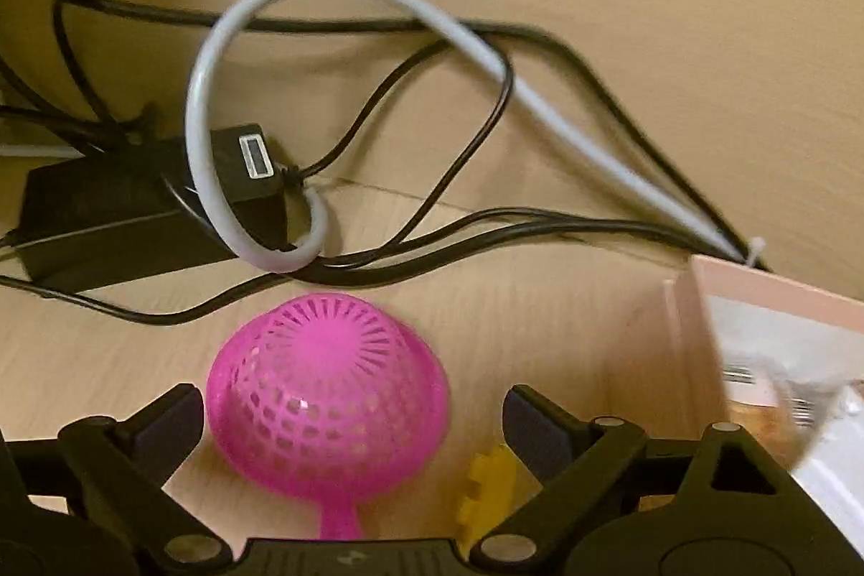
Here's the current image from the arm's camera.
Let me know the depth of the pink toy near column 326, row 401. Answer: 158 mm
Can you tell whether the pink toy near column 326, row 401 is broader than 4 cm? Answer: yes
